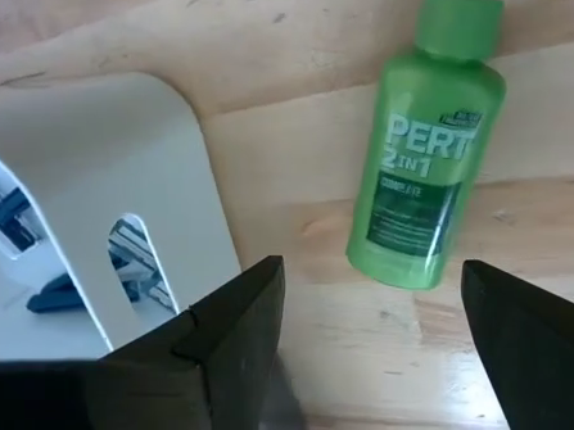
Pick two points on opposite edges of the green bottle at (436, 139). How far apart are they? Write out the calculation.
Physical span ~ 3.5 cm
Endpoints: (374, 118), (482, 156)
Span in the image = sqrt((482 - 374)**2 + (156 - 118)**2) = 114 px
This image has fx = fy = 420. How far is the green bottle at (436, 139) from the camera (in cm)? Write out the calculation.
Distance from the camera = focal length * physical span / span in the image = 420 * 3.5 / 114 = 12.9 cm
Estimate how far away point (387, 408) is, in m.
0.229
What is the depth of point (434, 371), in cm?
20.6
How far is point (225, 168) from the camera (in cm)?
18.1
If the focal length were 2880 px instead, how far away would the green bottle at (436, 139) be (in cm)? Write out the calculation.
Distance from the camera = focal length * physical span / span in the image = 2880 * 3.5 / 114 = 88.4 cm
